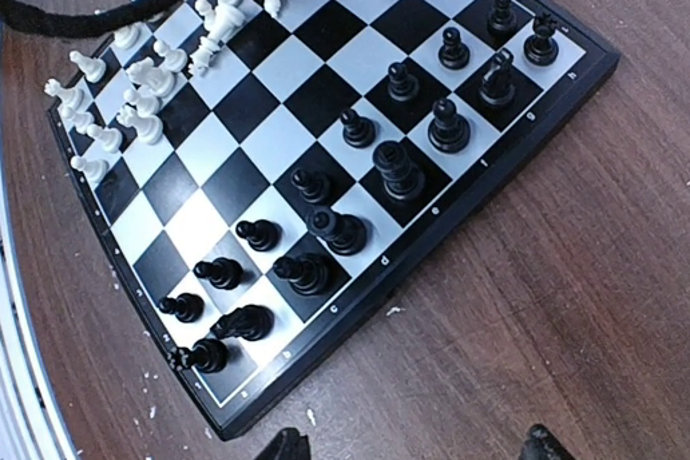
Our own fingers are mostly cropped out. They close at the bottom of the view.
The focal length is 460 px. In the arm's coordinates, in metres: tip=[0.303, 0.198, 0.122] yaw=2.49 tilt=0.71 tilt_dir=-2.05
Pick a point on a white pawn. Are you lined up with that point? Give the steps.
White pawn: at (94, 68)
Going straight down, the gripper lands at: (447, 390)
Error right in the image ≈ -0.235 m
Error up in the image ≈ 0.194 m
Image right, in the arm's axes = (cos(yaw), sin(yaw)) = (cos(2.49), sin(2.49)) = (-0.795, 0.606)
Image up, in the arm's axes = (-sin(yaw), cos(yaw)) = (-0.606, -0.795)
Move = error right × image right + error up × image up = -0.235 × (-0.795, 0.606) + 0.194 × (-0.606, -0.795) = (0.069, -0.297) m
Target = tip + move = (0.303, 0.198) + (0.069, -0.297) = (0.372, -0.099) m
Distance to move = √(0.069² + (-0.297)²) = 0.305 m
Lined up (within 0.02 m)? 0.305 ≥ 0.02, so no
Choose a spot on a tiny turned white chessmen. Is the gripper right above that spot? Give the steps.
Tiny turned white chessmen: at (174, 56)
Going straight down, the gripper lands at: (447, 390)
Error right in the image ≈ -0.157 m
Error up in the image ≈ 0.185 m
Image right, in the arm's axes = (cos(yaw), sin(yaw)) = (cos(2.49), sin(2.49)) = (-0.795, 0.606)
Image up, in the arm's axes = (-sin(yaw), cos(yaw)) = (-0.606, -0.795)
Move = error right × image right + error up × image up = -0.157 × (-0.795, 0.606) + 0.185 × (-0.606, -0.795) = (0.013, -0.242) m
Target = tip + move = (0.303, 0.198) + (0.013, -0.242) = (0.316, -0.044) m
Distance to move = √(0.013² + (-0.242)²) = 0.242 m
Lined up (within 0.02 m)? 0.242 ≥ 0.02, so no
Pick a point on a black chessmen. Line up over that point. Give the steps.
Black chessmen: at (447, 129)
Going straight down, the gripper lands at: (447, 390)
Error right in the image ≈ 0.005 m
Error up in the image ≈ 0.114 m
Image right, in the arm's axes = (cos(yaw), sin(yaw)) = (cos(2.49), sin(2.49)) = (-0.795, 0.606)
Image up, in the arm's axes = (-sin(yaw), cos(yaw)) = (-0.606, -0.795)
Move = error right × image right + error up × image up = 0.005 × (-0.795, 0.606) + 0.114 × (-0.606, -0.795) = (-0.073, -0.088) m
Target = tip + move = (0.303, 0.198) + (-0.073, -0.088) = (0.230, 0.110) m
Distance to move = √((-0.073)² + (-0.088)²) = 0.114 m
Lined up before the move (within 0.02 m)? 0.114 ≥ 0.02, so no
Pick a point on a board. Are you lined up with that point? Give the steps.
Board: at (376, 2)
Going straight down, the gripper lands at: (447, 390)
Error right in the image ≈ -0.031 m
Error up in the image ≈ 0.202 m
Image right, in the arm's axes = (cos(yaw), sin(yaw)) = (cos(2.49), sin(2.49)) = (-0.795, 0.606)
Image up, in the arm's axes = (-sin(yaw), cos(yaw)) = (-0.606, -0.795)
Move = error right × image right + error up × image up = -0.031 × (-0.795, 0.606) + 0.202 × (-0.606, -0.795) = (-0.098, -0.179) m
Target = tip + move = (0.303, 0.198) + (-0.098, -0.179) = (0.205, 0.019) m
Distance to move = √((-0.098)² + (-0.179)²) = 0.204 m
Lined up (within 0.02 m)? 0.204 ≥ 0.02, so no
